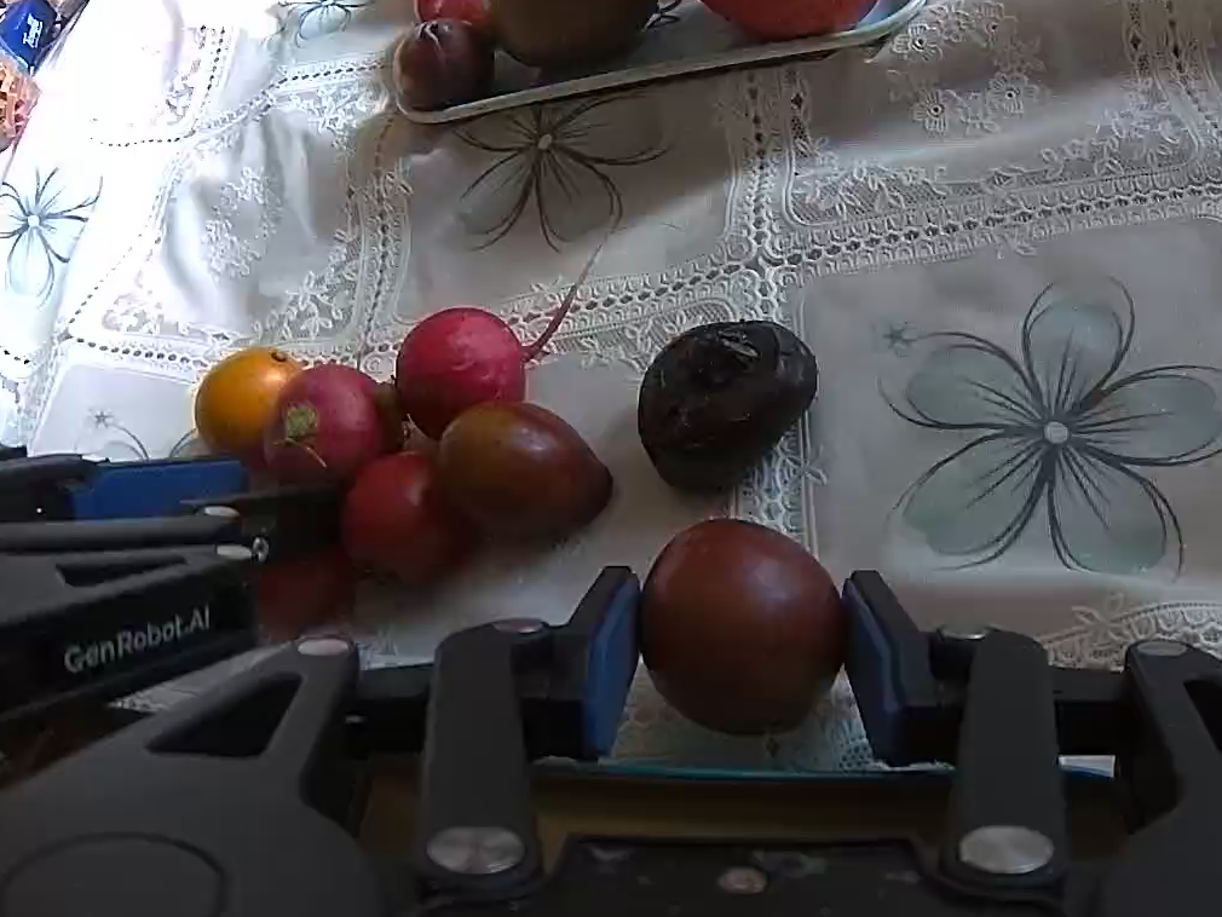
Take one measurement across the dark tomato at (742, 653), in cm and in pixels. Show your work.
True size ≈ 3.3 cm
Opposite edges: (742, 520), (742, 734)
Apparent size = 734 - 520 = 214 px
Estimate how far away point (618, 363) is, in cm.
24.5
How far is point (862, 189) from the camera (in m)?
0.25
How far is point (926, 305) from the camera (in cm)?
22.6
